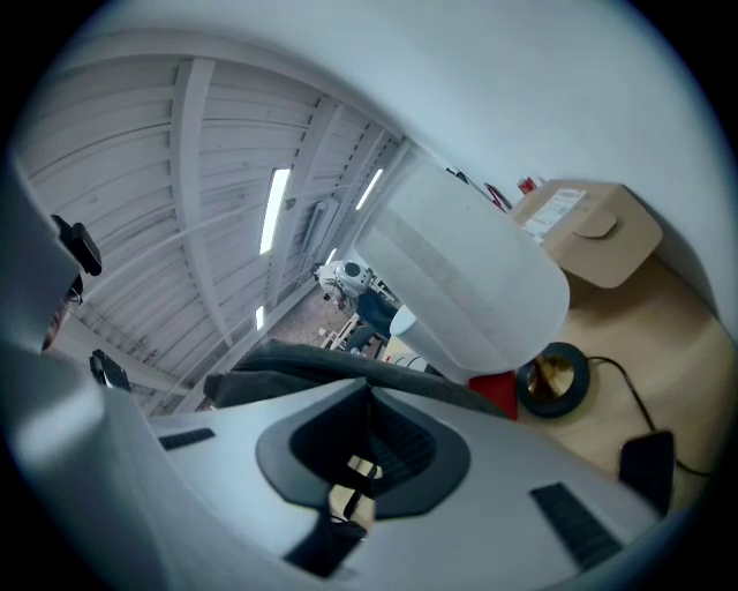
Q: Distance of the spot at pixel (213, 290) from the lens in m?
A: 2.00 m.
Q: How far does the spot at pixel (346, 245) lie from the point of view of this shot in m?
A: 4.58 m.
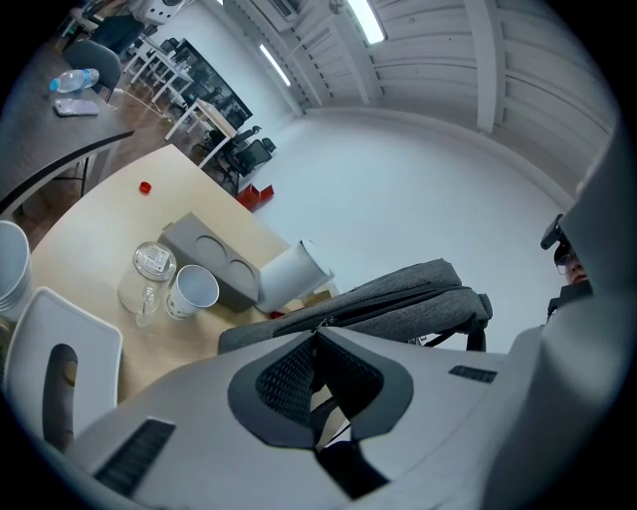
Q: Distance of the spot at pixel (200, 173) from the lens in m?
A: 0.51 m.
Q: How far does the spot at pixel (234, 280) lie from the point of view of this shot in m?
A: 0.30 m.
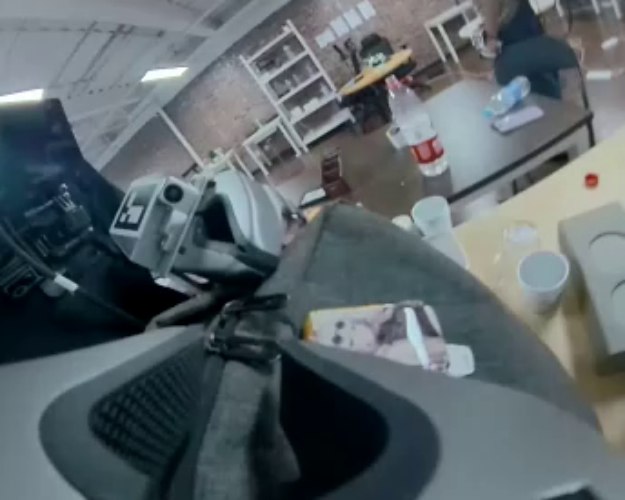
Q: Distance of the metal zipper hardware at pixel (244, 319) from the lens in m?
A: 0.14 m.
Q: How far does the spot at pixel (131, 35) lie from the point of view of this shot in m?
A: 1.93 m.
